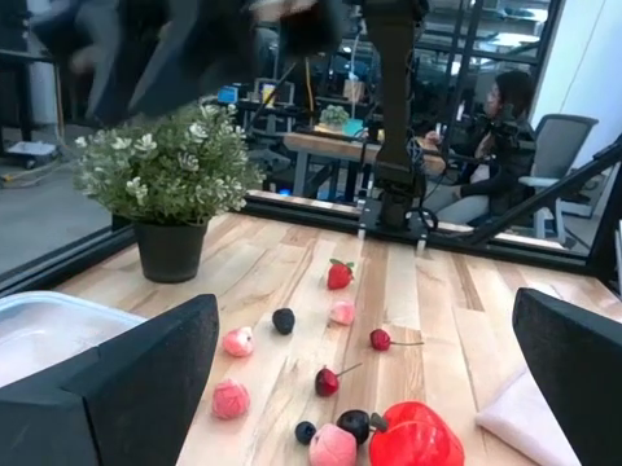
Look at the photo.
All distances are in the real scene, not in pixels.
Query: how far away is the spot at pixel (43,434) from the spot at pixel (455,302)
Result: 59.3 cm
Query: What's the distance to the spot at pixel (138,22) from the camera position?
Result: 24.7 cm
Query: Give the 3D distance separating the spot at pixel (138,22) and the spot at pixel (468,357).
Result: 43.5 cm
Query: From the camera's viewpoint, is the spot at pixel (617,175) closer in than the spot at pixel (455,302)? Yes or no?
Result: no
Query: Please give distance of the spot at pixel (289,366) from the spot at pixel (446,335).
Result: 20.7 cm
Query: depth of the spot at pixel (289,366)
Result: 40.3 cm
